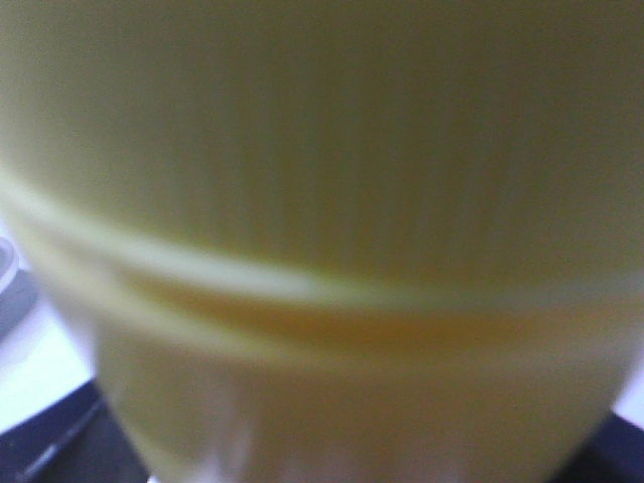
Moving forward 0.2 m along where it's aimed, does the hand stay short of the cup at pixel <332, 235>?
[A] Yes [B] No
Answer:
B
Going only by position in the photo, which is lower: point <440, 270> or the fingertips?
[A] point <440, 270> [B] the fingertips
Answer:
B
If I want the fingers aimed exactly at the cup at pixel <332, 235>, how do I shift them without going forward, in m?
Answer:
Right 0.001 m / up 0.004 m.
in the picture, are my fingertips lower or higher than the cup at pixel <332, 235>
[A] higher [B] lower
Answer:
B
